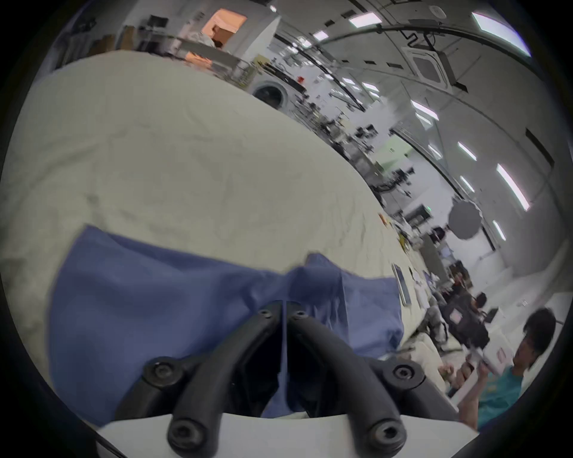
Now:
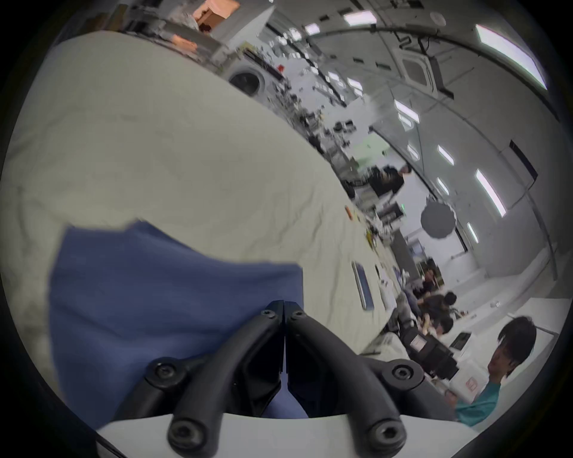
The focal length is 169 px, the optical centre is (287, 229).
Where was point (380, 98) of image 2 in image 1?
[397, 99]
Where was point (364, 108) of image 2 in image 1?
[383, 111]
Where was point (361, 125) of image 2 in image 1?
[382, 128]
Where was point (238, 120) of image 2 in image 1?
[284, 138]
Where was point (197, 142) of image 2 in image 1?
[265, 163]
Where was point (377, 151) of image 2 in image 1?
[400, 154]
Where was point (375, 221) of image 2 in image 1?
[404, 225]
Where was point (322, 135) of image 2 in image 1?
[345, 142]
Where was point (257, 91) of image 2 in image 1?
[282, 104]
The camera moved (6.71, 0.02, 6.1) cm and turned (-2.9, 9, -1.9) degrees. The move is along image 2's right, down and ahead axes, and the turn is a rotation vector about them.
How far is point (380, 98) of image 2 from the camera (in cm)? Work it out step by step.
Match in image 1: (397, 99)
Lens distortion: too large to triangulate
Estimated depth ≈ 492.6 cm
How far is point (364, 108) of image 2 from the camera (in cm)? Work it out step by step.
Match in image 1: (383, 111)
Lens distortion: too large to triangulate
Estimated depth ≈ 537.2 cm
